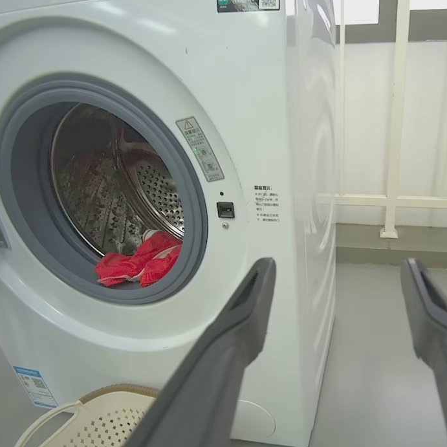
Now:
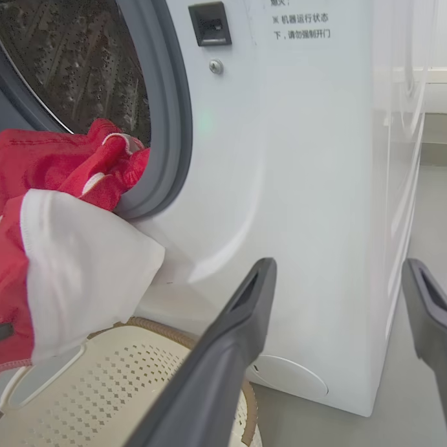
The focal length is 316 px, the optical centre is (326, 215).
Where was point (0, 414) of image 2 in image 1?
out of view
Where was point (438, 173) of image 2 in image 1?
[354, 269]
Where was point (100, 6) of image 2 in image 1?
[112, 158]
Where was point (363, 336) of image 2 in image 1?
[295, 366]
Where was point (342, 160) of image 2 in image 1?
[282, 264]
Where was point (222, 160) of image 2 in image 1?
[220, 265]
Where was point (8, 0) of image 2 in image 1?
[67, 164]
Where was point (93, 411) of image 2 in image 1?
out of view
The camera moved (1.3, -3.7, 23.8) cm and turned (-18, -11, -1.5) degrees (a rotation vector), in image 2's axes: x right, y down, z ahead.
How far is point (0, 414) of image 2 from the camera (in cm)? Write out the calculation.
Same point in image 1: out of view, so can't triangulate
Estimated depth: about 32.7 cm
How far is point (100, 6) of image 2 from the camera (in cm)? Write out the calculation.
Same point in image 1: (112, 158)
Lens distortion: too large to triangulate
Estimated depth: about 49.2 cm
